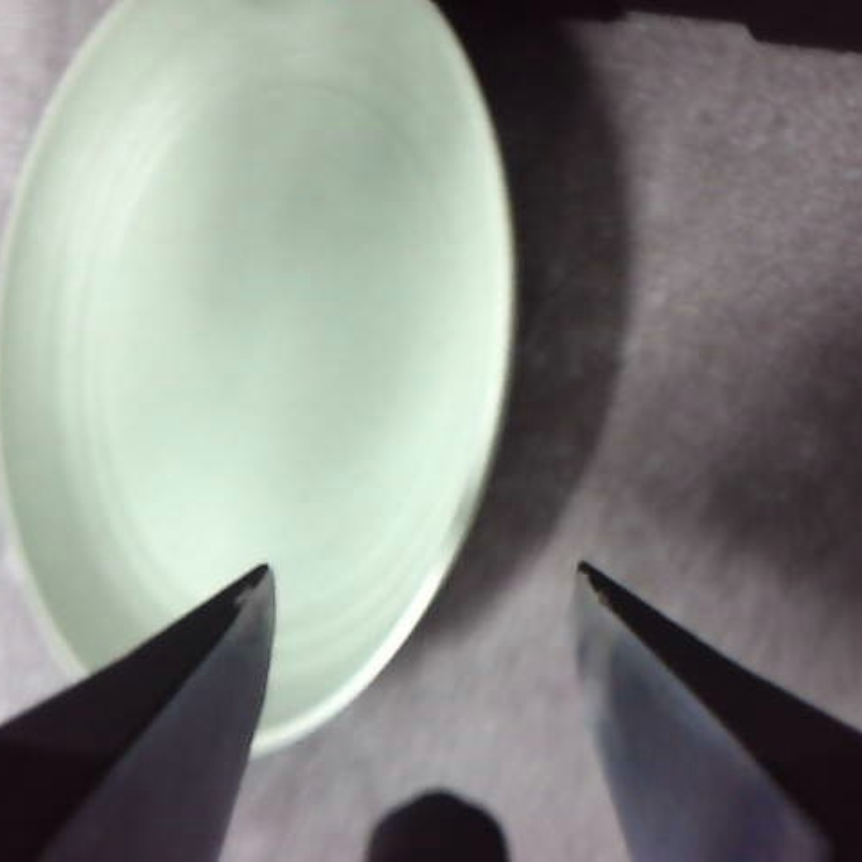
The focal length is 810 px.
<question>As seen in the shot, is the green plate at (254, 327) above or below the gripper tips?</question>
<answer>above</answer>
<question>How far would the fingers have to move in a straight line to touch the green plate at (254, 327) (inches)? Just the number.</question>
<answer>4</answer>
